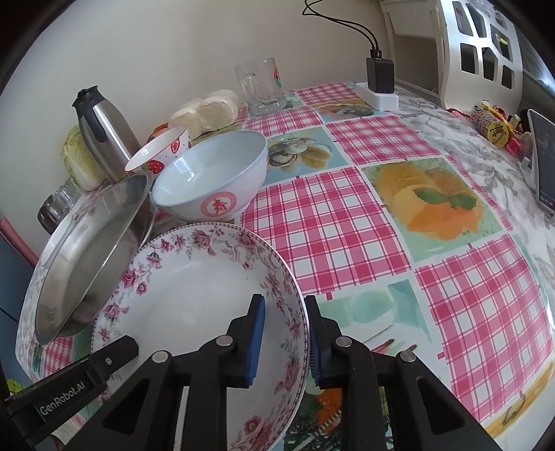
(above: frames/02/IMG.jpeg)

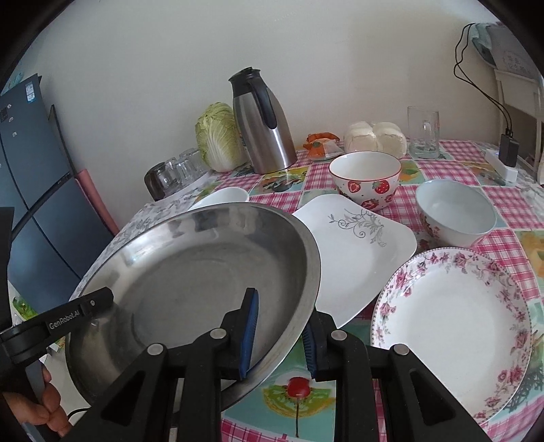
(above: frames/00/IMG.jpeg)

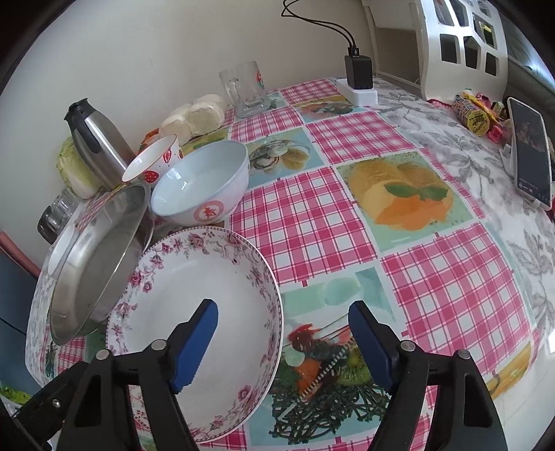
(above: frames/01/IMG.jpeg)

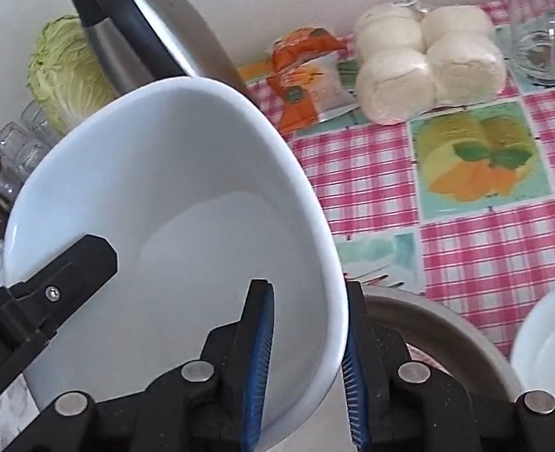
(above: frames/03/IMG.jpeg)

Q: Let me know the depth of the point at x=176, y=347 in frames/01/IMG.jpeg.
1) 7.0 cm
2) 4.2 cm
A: 1) 7.0 cm
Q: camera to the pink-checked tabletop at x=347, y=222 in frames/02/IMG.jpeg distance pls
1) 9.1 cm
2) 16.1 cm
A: 2) 16.1 cm
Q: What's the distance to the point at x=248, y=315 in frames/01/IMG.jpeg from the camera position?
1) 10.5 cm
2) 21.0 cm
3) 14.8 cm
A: 3) 14.8 cm
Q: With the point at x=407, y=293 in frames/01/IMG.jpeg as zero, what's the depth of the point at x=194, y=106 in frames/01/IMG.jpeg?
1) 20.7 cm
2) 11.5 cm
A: 1) 20.7 cm
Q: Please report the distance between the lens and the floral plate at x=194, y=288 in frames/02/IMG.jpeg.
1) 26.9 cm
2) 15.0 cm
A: 2) 15.0 cm
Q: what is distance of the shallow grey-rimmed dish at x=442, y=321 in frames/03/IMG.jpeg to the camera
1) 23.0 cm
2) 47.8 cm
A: 1) 23.0 cm
